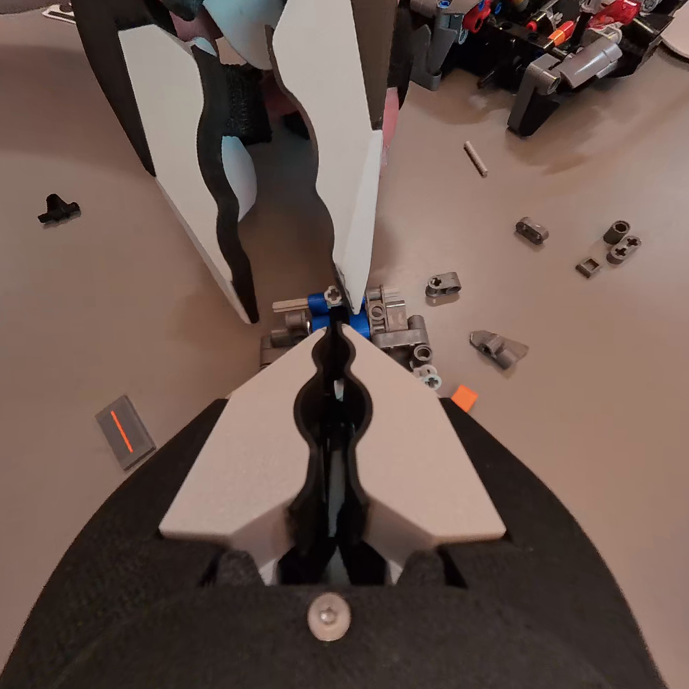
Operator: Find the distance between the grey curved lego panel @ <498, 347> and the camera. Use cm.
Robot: Depth: 16 centimeters.
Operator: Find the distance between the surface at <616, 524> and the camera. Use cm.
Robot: Depth: 13 centimeters.
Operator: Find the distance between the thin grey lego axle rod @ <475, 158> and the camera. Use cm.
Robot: Depth: 20 centimeters.
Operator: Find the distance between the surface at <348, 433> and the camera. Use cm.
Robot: Depth: 15 centimeters.
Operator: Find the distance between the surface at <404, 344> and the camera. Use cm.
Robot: Depth: 15 centimeters.
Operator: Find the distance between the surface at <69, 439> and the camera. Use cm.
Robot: Depth: 17 centimeters.
